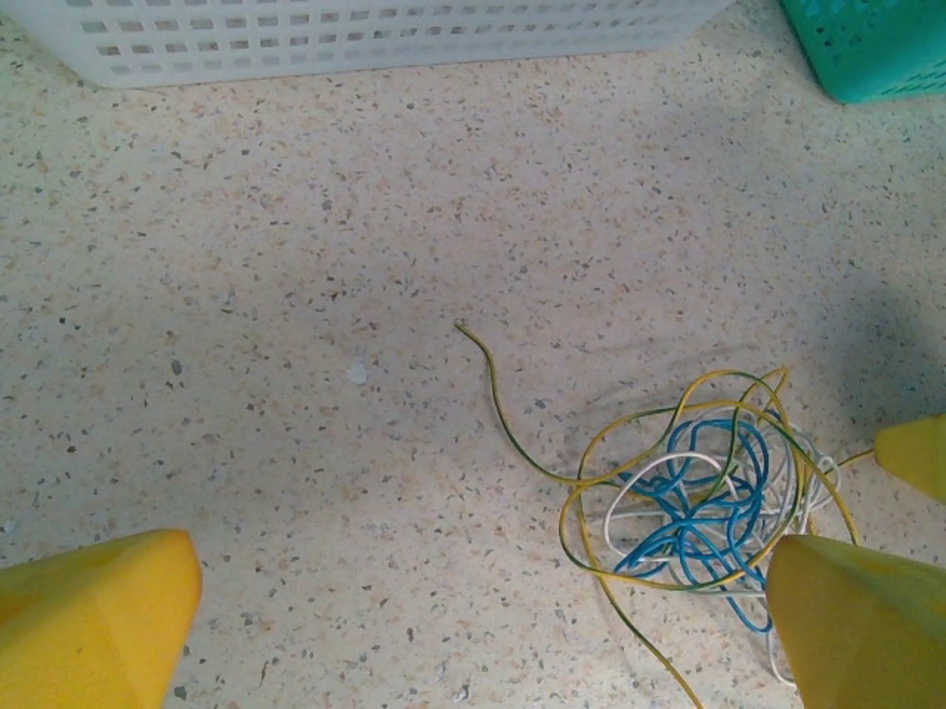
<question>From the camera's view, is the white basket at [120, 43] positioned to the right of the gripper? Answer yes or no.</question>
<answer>no</answer>
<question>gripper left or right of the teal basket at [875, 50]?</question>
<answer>left</answer>
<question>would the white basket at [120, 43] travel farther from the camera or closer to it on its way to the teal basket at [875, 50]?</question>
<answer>farther</answer>
